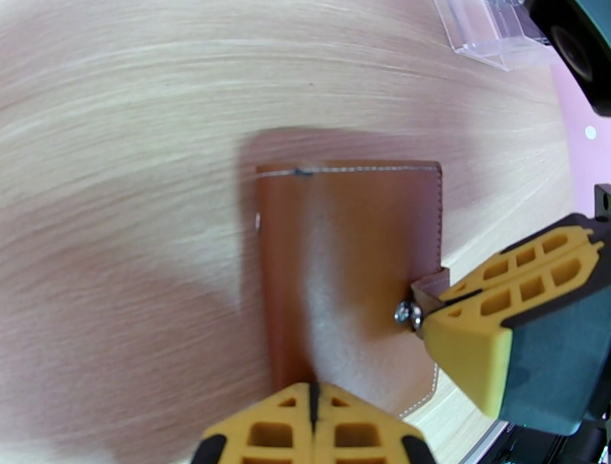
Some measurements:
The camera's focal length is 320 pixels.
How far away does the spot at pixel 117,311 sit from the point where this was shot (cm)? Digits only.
7.3

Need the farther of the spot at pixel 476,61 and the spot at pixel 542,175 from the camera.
spot at pixel 542,175

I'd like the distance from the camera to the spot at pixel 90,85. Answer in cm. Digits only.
6.4

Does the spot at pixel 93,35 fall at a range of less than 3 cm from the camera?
no

